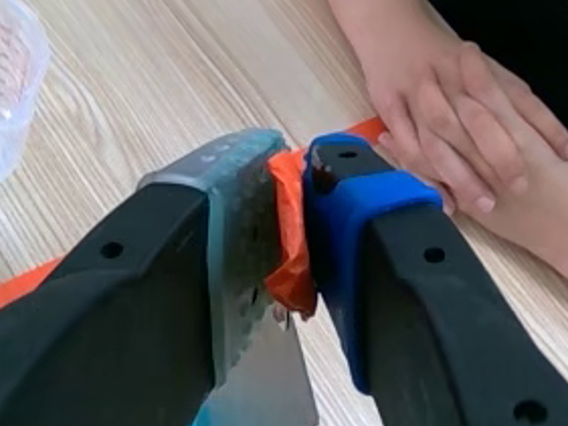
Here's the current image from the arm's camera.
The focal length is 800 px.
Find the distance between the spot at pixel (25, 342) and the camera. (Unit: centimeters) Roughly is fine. roughly 8 cm
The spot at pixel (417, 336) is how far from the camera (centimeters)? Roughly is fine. roughly 8 cm
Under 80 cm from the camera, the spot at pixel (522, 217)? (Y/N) Y
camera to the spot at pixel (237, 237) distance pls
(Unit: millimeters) roughly 113 mm
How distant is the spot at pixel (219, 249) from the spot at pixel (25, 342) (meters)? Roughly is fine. roughly 0.04 m
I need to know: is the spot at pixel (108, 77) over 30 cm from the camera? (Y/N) Y
